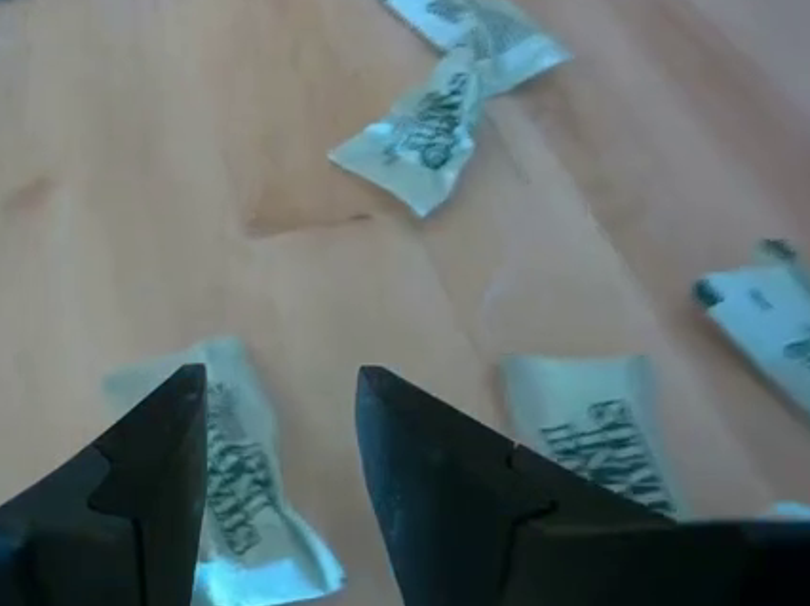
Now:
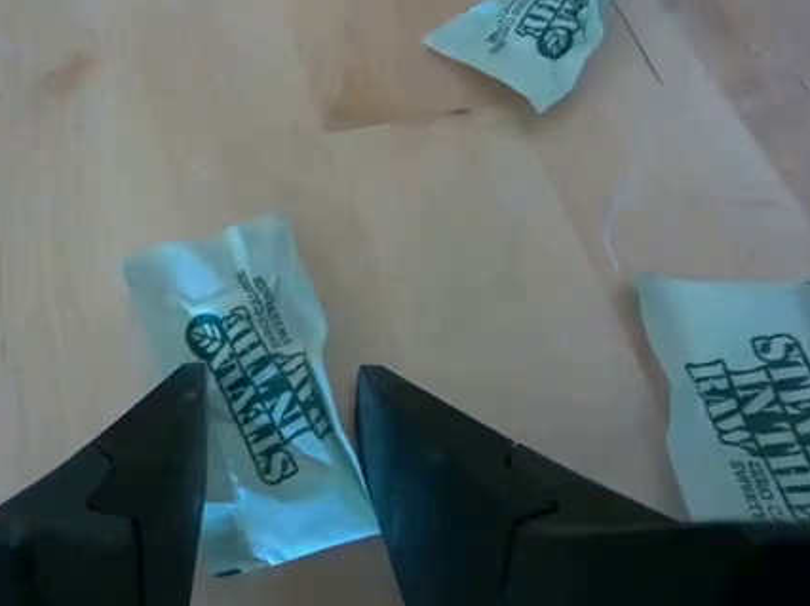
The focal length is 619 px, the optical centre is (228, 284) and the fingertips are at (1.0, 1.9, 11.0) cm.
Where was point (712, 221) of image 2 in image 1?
[565, 304]
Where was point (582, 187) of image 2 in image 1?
[461, 278]
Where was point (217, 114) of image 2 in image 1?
[156, 227]
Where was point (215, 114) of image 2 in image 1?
[154, 227]
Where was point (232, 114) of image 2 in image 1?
[169, 227]
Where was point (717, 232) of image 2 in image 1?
[569, 314]
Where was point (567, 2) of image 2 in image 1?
[445, 122]
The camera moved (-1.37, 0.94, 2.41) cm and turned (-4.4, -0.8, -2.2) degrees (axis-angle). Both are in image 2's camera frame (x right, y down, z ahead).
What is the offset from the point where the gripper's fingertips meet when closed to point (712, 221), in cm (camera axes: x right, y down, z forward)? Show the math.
In image 1: (565, 304)
Lens distortion: small
Without the rotation = (565, 304) rotated by (4.4, 0.8, 2.2) degrees = (576, 270)
Parallax in x = 576 - 712 = -136 px
Pixels from centre = 576 - 228 = 348 px
Depth = (focal length * move right - pixels from centre * move ahead) / parallax = (619 * (-1.37) - 348 * 2.41) / (-136) = (-848.03 - 838.68) / (-136) = -1686.71 / (-136) = 12.4 cm
Right of the camera = (x - centre x) * depth / focal length = (712 - 228) * 12.4 / 619 = 9.7 cm
Down from the camera = (y - centre y) * depth / focal length = (221 - 284) * 12.4 / 619 = -1.3 cm
Offset = (right, down, depth) - fingertips = (9.7, -1.3, 12.4) - (1.0, 1.9, 11.0) = (8.7, -3.2, 1.4) cm
Would the fingertips close on that exact spot? no
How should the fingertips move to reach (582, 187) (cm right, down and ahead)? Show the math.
In image 1: (461, 278)
Lens distortion: small
Without the rotation = (461, 278) rotated by (4.4, 0.8, 2.2) degrees = (473, 239)
Parallax in x = 473 - 582 = -109 px
Pixels from centre = 473 - 228 = 245 px
Depth = (focal length * move right - pixels from centre * move ahead) / parallax = (619 * (-1.37) - 245 * 2.41) / (-109) = (-848.03 - 590.45) / (-109) = -1438.48 / (-109) = 13.2 cm
Right of the camera = (x - centre x) * depth / focal length = (582 - 228) * 13.2 / 619 = 7.5 cm
Down from the camera = (y - centre y) * depth / focal length = (187 - 284) * 13.2 / 619 = -2.1 cm
Offset = (right, down, depth) - fingertips = (7.5, -2.1, 13.2) - (1.0, 1.9, 11.0) = (6.5, -4.0, 2.2) cm
Would the fingertips close on that exact spot? no
